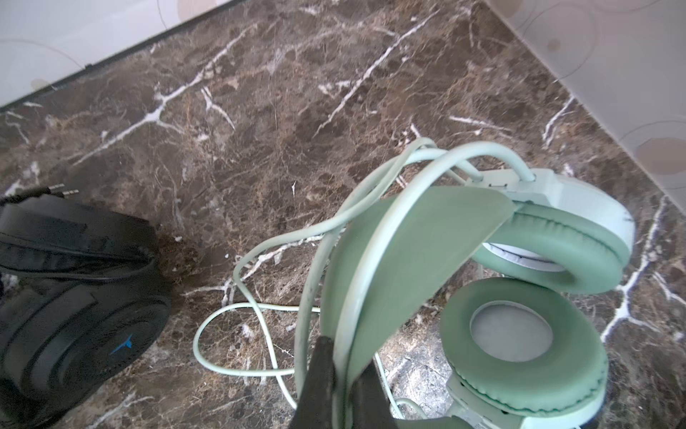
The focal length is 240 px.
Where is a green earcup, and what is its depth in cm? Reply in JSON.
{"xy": [546, 386], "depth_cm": 13.8}
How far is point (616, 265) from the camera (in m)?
0.130
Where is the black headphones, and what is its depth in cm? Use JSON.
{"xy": [87, 291], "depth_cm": 16.7}
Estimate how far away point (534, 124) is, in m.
0.327
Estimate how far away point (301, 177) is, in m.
0.289
